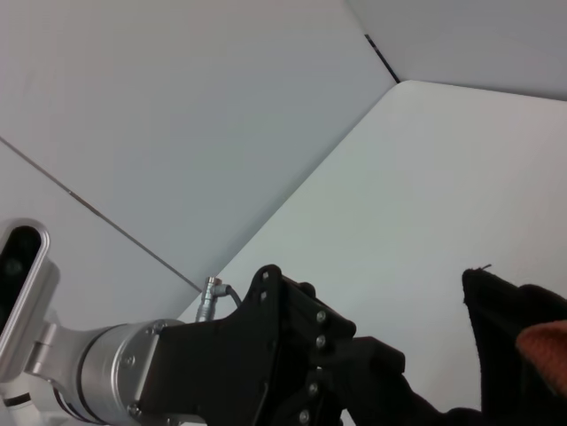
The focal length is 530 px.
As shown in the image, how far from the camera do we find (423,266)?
50.1cm

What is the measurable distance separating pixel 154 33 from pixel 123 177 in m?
0.173

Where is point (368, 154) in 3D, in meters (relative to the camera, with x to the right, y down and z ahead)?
(0.100, -0.076, 0.686)

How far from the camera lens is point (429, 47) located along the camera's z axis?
25.48 inches

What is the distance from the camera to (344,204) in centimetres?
64.9

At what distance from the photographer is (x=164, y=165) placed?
2.208 ft

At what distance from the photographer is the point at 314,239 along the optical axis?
64.3cm

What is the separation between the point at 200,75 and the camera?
658 mm

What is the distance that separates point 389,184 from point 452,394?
27.4 cm

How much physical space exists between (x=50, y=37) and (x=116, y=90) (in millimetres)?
85

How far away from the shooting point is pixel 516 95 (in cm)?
57.5

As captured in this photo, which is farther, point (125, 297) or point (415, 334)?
point (125, 297)

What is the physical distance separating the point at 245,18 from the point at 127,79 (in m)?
0.162

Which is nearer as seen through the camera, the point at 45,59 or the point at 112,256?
the point at 45,59

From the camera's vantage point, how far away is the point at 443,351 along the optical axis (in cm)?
42.9

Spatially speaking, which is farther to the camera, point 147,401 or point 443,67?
point 443,67

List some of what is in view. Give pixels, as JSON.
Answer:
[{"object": "black fabric", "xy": [509, 319]}]

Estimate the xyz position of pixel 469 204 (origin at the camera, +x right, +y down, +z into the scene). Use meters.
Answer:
(0.172, -0.009, 0.516)
